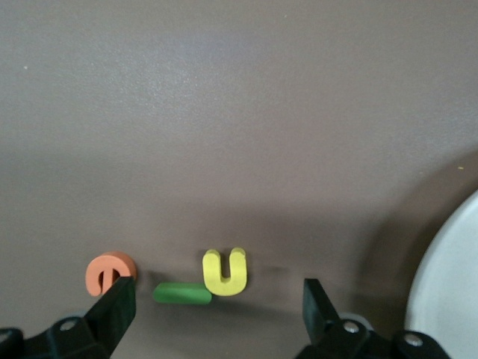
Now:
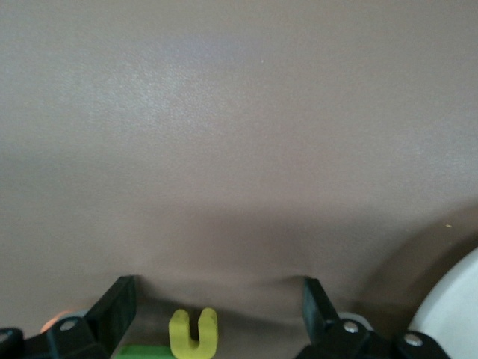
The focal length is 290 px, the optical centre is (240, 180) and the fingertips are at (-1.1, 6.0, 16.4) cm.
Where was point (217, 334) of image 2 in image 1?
[246, 270]
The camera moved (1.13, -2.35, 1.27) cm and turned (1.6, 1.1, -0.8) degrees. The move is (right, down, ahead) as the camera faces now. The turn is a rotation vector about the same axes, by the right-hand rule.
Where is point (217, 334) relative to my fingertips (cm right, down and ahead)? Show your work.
Same point in image 1: (246, 270)
Lens distortion: small
Corrected for the turn = (246, 270) rotated by (-1.6, -1.1, 0.8) degrees = (239, 279)
Shift in y = 279 - 334 = -55 px
Pixels from centre = 279 - 180 = 99 px
Depth = (focal length * move down - pixels from centre * move ahead) / shift = (290 * (-2.35) - 99 * 1.27) / (-55) = (-681.5 - 125.73) / (-55) = -807.23 / (-55) = 14.7 cm
Right of the camera = (x - centre x) * depth / focal length = (217 - 240) * 14.7 / 290 = -1.2 cm
Down from the camera = (y - centre y) * depth / focal length = (334 - 180) * 14.7 / 290 = 7.8 cm
From the fingertips = (right, down, depth) - fingertips = (-1.2, 7.8, 14.7) - (-1.1, 6.0, 16.4) = (-0.1, 1.8, -1.7) cm
Would the fingertips close on that exact spot? maybe
